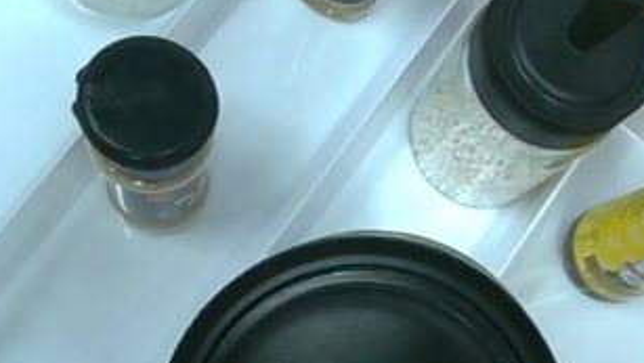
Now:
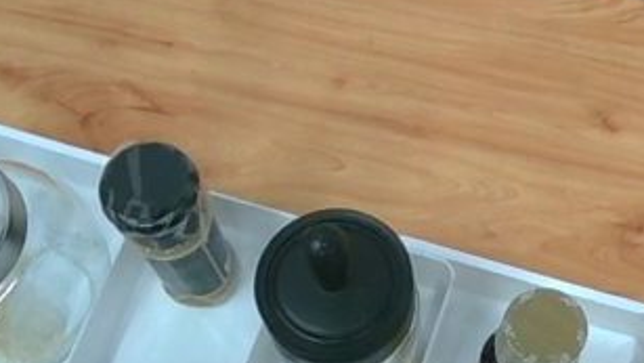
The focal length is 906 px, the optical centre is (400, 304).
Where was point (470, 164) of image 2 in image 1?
out of view
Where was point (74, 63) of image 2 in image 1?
out of view
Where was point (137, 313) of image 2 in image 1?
out of view
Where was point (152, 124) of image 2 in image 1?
out of view
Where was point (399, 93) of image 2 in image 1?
out of view
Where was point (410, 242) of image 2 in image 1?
hidden
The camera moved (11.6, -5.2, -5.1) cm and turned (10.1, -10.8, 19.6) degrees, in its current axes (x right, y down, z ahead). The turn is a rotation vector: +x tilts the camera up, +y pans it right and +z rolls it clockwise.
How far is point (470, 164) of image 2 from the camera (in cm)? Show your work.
Match in image 1: out of view, so can't triangulate
Depth ≈ 48.9 cm
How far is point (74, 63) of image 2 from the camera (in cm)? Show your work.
Match in image 1: out of view, so can't triangulate
Depth ≈ 51.8 cm
